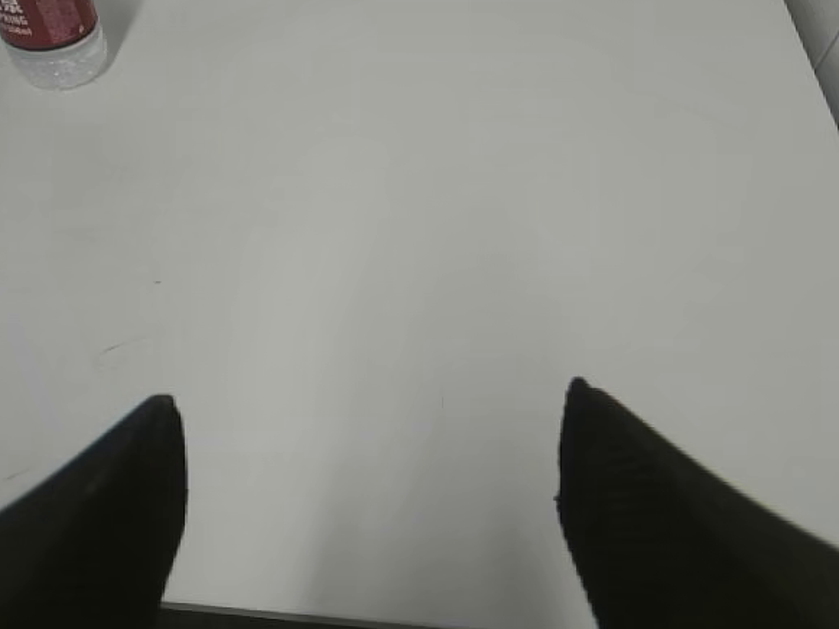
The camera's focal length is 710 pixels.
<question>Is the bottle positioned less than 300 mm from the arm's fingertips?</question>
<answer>No</answer>
